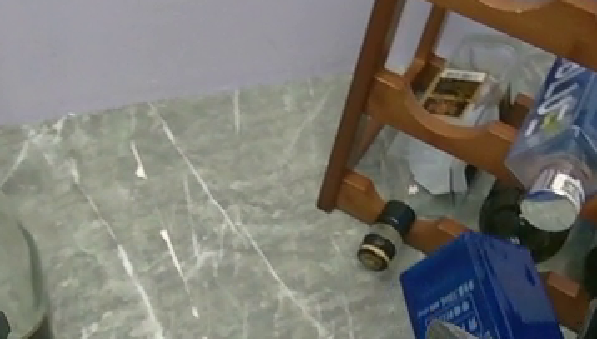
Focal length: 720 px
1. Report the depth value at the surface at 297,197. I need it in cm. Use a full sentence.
The distance between the lens and the surface at 297,197 is 66.6 cm.
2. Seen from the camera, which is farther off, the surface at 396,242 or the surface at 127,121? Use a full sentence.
Looking at the surface at 396,242 and the surface at 127,121, the one further back is the surface at 127,121.
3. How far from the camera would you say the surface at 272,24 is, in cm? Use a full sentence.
The depth of the surface at 272,24 is 72.3 cm.
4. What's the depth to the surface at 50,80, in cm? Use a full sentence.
Relative to the camera, the surface at 50,80 sits at a depth of 66.4 cm.
